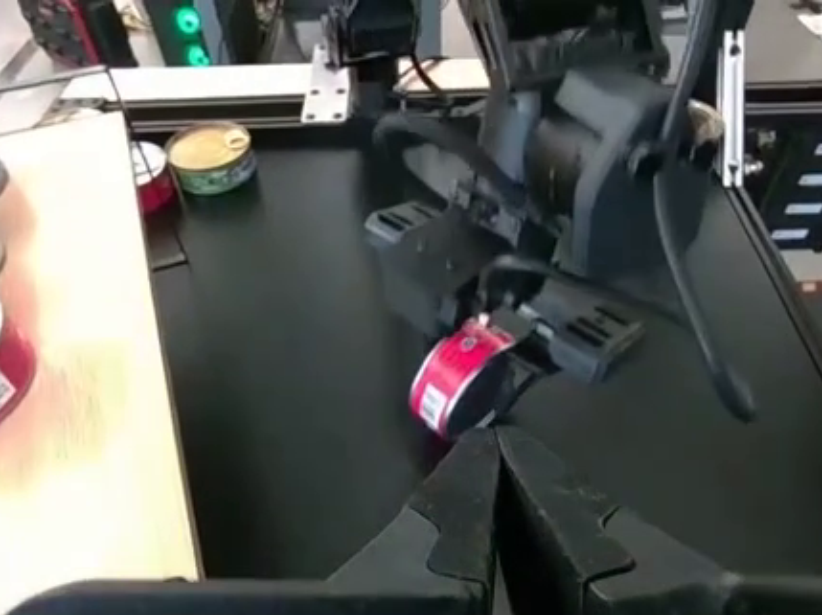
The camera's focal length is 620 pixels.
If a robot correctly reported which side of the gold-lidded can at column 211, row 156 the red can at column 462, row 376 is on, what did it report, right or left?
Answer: right
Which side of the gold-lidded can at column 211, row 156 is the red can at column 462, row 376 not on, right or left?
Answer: left
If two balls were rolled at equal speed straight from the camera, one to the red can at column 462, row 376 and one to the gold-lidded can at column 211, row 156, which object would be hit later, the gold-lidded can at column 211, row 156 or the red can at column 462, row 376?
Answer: the gold-lidded can
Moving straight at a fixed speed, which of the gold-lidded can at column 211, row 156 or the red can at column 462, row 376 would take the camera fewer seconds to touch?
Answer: the red can
